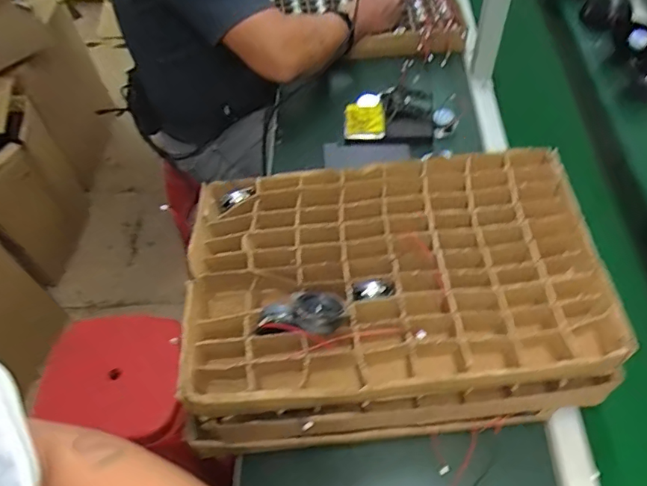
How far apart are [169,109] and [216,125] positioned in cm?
9.0

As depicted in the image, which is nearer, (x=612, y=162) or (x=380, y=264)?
(x=380, y=264)

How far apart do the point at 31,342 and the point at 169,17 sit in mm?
801

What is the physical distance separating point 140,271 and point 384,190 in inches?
42.53

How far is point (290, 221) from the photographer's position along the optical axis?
0.605 metres

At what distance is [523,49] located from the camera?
1.140m

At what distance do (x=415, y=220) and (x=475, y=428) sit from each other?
260 millimetres

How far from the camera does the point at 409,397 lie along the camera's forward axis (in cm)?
50.9

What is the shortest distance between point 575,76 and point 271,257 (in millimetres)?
897

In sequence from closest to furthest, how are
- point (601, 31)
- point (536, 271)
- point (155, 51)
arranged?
point (536, 271)
point (155, 51)
point (601, 31)

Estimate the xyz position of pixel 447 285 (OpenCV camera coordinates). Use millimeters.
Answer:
(136, 46, 531)

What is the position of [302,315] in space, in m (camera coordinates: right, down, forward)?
(-0.020, 0.074, 0.504)

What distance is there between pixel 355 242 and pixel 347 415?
0.196 m

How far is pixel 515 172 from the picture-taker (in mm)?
613

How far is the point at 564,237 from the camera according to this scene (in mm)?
553

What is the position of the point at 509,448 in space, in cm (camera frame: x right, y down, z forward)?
(22.6, 24.9, 55.9)

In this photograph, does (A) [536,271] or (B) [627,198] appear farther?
(B) [627,198]

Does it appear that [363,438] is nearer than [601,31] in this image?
Yes

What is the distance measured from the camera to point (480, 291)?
0.524 m

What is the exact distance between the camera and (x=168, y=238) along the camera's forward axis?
62.54 inches

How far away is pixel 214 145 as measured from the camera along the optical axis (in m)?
1.099

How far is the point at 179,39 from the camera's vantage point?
2.993ft

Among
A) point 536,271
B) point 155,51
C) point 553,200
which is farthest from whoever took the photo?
point 155,51
